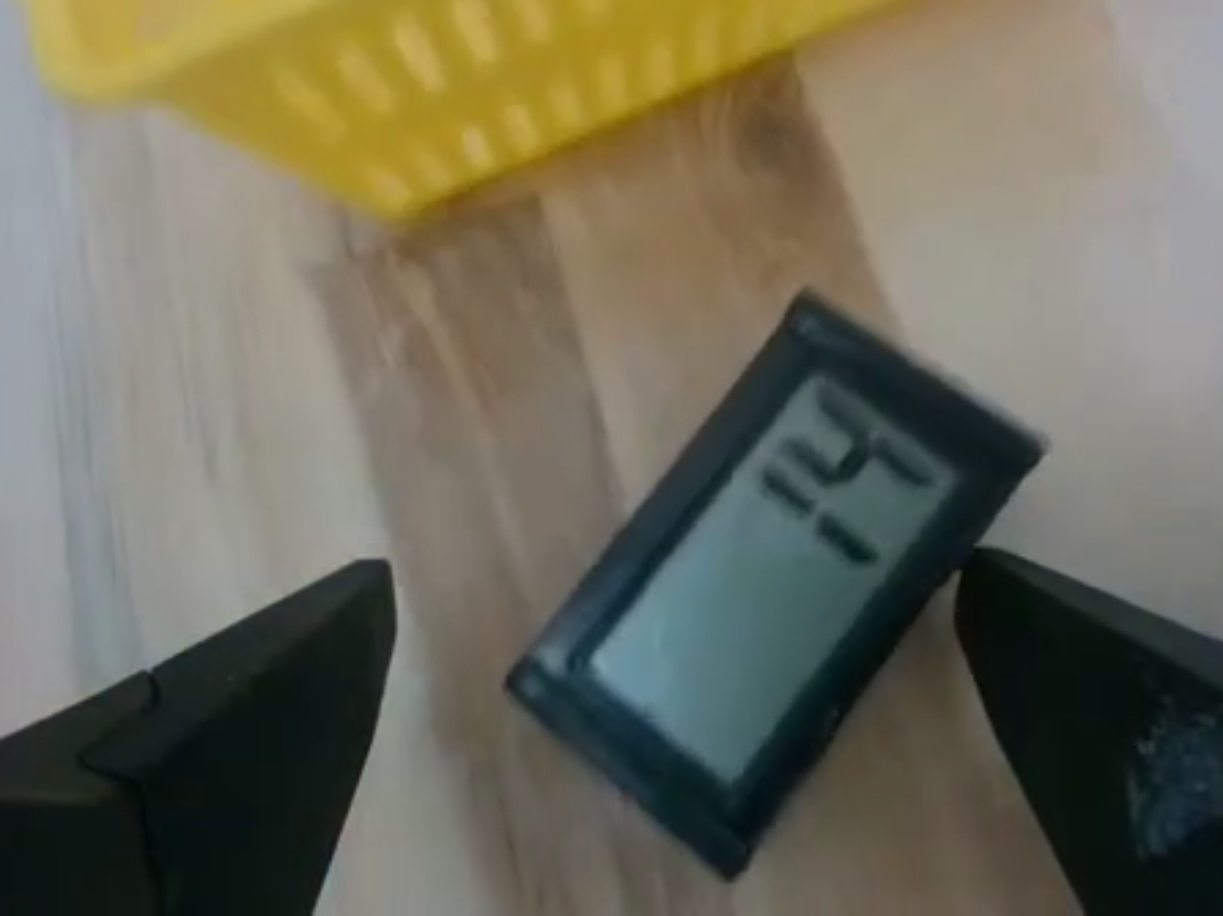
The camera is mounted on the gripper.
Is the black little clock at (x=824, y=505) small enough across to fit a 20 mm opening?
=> no
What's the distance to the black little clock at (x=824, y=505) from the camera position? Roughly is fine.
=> 11 cm
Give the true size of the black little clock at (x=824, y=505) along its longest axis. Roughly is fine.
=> 6 cm
